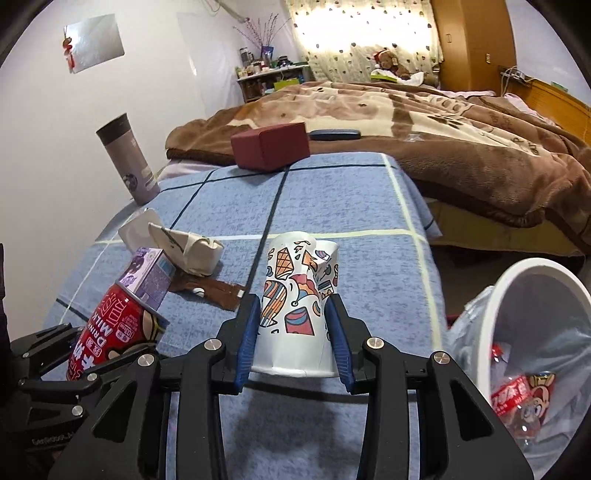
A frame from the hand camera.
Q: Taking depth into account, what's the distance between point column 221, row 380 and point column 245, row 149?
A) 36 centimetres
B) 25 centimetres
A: A
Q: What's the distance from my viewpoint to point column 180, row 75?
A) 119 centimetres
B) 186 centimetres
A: A
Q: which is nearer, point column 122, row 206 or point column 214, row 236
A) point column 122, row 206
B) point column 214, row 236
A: B
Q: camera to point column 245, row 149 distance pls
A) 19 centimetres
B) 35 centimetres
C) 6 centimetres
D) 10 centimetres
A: B
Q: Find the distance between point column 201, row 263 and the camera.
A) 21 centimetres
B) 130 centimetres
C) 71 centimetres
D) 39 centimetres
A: A
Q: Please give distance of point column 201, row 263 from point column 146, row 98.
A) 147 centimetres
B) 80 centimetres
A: A
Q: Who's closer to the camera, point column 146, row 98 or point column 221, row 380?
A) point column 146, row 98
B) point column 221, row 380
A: B
